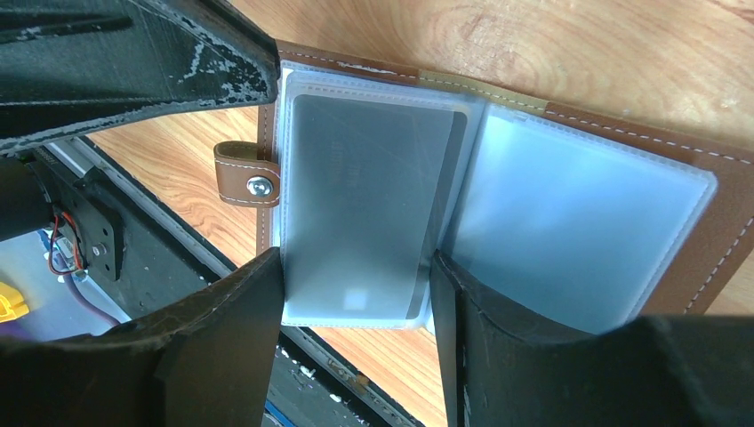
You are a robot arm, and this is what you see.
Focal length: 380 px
<question>Distance between end-effector fingertips and the card holder at [425, 169]?
[A] 0.02 m
[B] 0.05 m</question>
<answer>B</answer>
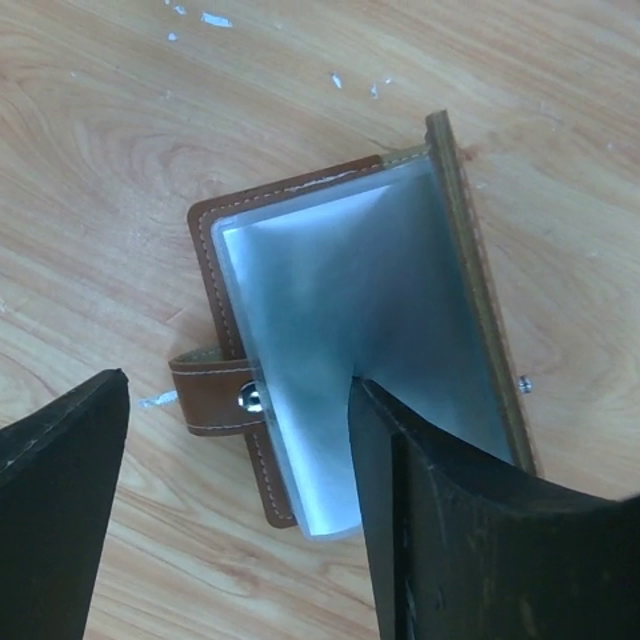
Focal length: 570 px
<question>Distance between end-effector fingertips and the card holder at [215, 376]? (Unit: m) No need to be exact.</question>
<answer>0.01 m</answer>
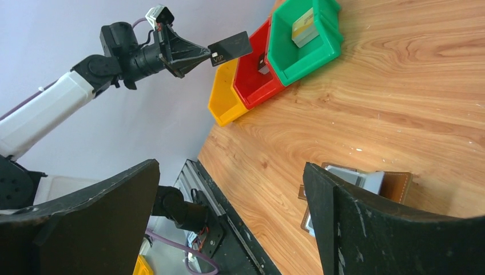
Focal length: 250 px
<question>Distance between end-effector fingertips and the thin card at [231, 48]?
[A] 0.39 m
[B] 0.18 m</question>
<answer>A</answer>
